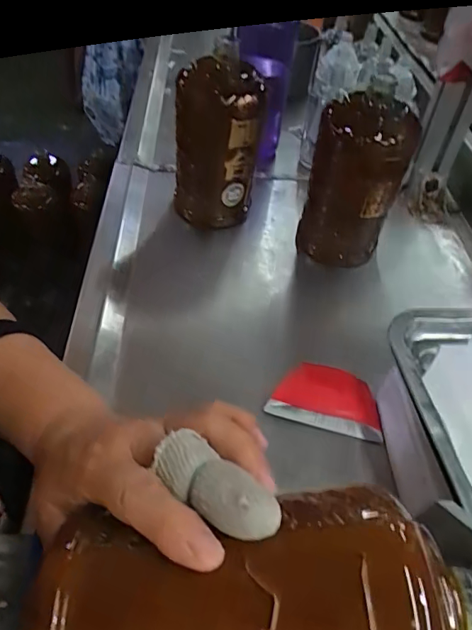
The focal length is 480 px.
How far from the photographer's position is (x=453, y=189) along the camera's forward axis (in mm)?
629

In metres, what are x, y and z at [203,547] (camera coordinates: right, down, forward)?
(-0.012, 0.086, 0.176)

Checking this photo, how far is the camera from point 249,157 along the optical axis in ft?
1.57

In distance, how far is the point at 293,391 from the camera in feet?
1.25

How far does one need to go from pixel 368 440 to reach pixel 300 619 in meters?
0.22

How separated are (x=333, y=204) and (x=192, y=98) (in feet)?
0.57

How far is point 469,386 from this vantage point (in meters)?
0.35

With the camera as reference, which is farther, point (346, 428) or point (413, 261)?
point (413, 261)

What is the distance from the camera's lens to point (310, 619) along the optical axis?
6.44 inches

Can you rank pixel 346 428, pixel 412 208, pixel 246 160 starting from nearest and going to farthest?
pixel 346 428, pixel 246 160, pixel 412 208

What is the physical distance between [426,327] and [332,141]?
0.19 m

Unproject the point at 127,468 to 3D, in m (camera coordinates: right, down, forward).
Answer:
(-0.048, 0.068, 0.210)

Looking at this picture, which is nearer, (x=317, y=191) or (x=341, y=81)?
(x=317, y=191)

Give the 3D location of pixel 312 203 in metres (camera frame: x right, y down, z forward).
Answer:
(0.082, -0.119, 0.506)

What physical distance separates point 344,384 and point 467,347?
0.10 m

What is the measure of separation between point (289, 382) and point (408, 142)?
0.744ft

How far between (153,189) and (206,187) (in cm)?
10.8

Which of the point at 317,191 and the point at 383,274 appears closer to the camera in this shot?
the point at 317,191

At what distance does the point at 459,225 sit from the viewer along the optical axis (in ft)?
1.82

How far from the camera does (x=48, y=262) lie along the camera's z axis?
3.104ft

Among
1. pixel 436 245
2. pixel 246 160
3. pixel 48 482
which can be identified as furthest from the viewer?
pixel 436 245

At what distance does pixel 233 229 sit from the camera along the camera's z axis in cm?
53.5

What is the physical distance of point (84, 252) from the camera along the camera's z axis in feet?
2.96
